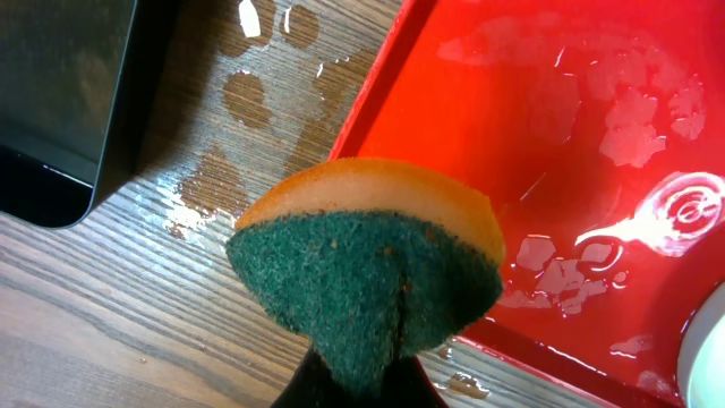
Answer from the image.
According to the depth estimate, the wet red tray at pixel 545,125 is 184 millimetres from the camera.
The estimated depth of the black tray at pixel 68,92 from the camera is 186 millimetres.
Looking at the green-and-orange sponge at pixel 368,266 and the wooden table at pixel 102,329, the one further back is the wooden table.
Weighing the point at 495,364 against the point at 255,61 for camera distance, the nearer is the point at 255,61.
